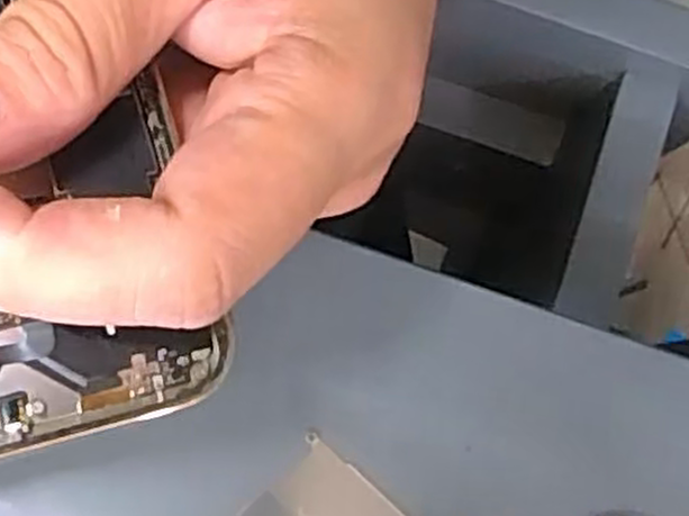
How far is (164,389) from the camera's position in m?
0.146

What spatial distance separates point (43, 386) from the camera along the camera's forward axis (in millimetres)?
142

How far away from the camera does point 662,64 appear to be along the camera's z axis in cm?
26.4

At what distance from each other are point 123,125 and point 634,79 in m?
0.166

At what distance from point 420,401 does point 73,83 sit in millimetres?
99

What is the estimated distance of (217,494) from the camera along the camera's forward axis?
0.180 m

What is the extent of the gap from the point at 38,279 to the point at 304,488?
3.35 inches

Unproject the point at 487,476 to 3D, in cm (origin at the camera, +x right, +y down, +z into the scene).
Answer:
(3.1, 4.8, 18.8)

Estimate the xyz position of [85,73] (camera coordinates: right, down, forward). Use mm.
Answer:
(-43, -30, 142)

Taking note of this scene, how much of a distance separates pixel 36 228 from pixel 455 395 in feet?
0.339

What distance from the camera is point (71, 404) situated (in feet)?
0.465

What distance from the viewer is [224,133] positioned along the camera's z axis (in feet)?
0.431

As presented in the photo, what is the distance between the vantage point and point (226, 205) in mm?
126

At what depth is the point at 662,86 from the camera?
264 mm

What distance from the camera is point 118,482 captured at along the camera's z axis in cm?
17.7

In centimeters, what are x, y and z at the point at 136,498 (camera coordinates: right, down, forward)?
(-4.5, 5.2, 17.7)
